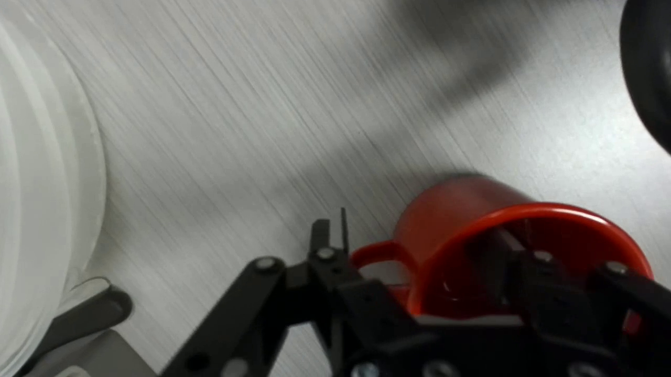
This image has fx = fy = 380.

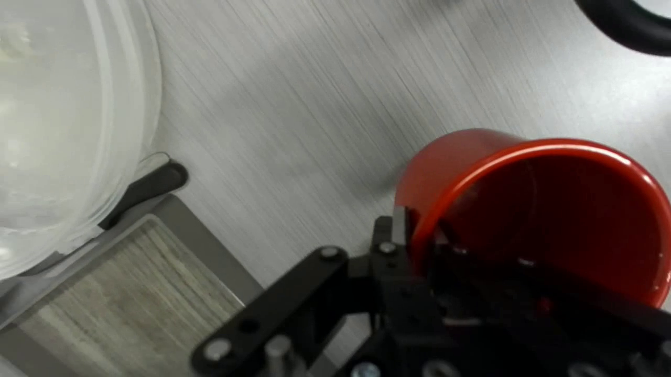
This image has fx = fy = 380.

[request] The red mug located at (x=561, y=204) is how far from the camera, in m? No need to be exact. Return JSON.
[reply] {"answer_m": 0.19}
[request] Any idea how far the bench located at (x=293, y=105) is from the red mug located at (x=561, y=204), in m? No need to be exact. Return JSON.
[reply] {"answer_m": 0.18}
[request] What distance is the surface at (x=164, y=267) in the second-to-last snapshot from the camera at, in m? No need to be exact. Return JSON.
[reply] {"answer_m": 0.24}
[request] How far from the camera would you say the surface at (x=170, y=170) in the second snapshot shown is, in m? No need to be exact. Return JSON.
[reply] {"answer_m": 0.29}
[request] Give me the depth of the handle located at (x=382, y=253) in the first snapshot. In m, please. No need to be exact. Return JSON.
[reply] {"answer_m": 0.21}
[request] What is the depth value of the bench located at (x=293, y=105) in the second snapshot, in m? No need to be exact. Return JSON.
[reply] {"answer_m": 0.27}
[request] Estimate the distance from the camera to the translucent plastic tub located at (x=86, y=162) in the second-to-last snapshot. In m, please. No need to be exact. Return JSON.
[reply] {"answer_m": 0.20}
